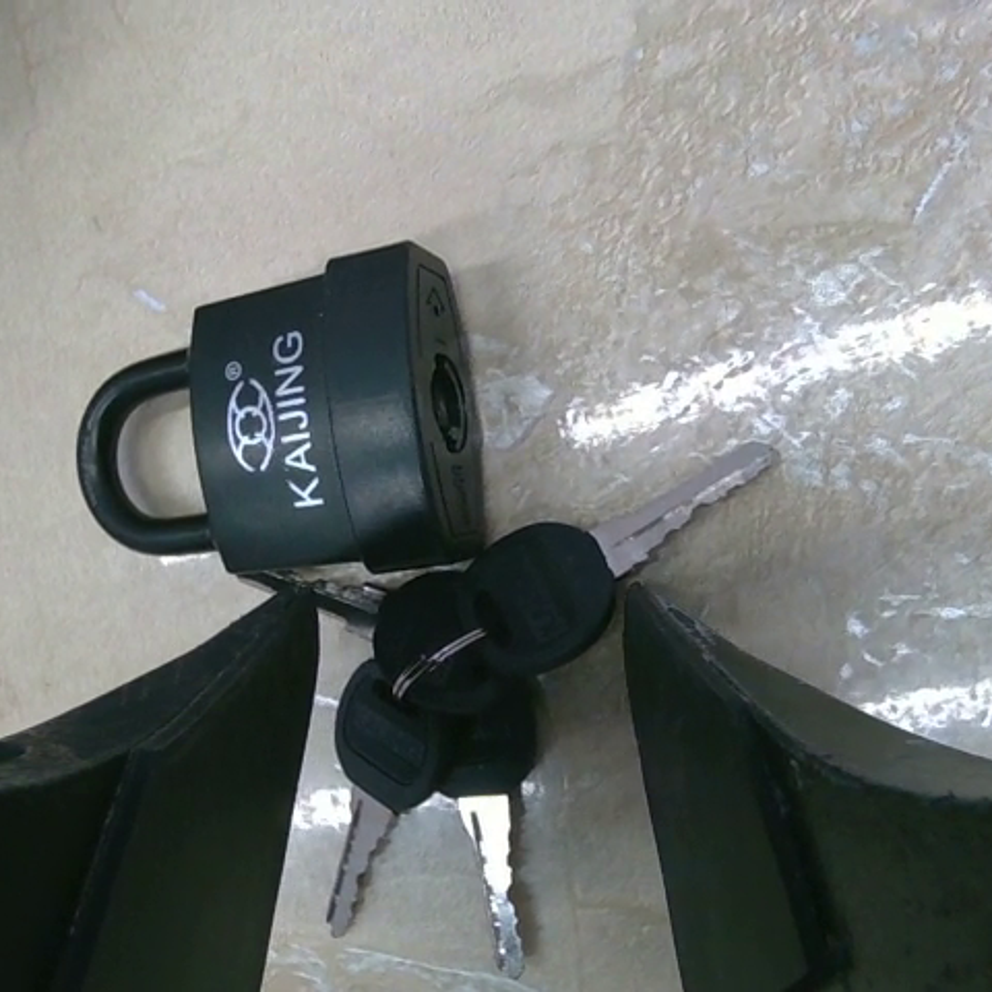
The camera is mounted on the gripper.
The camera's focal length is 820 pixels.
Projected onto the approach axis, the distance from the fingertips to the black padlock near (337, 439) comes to 0.016 metres.
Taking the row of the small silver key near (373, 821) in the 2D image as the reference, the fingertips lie above it.
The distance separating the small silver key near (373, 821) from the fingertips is 0.057 metres.
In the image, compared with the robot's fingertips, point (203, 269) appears higher.
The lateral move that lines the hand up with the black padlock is 0.022 metres left.
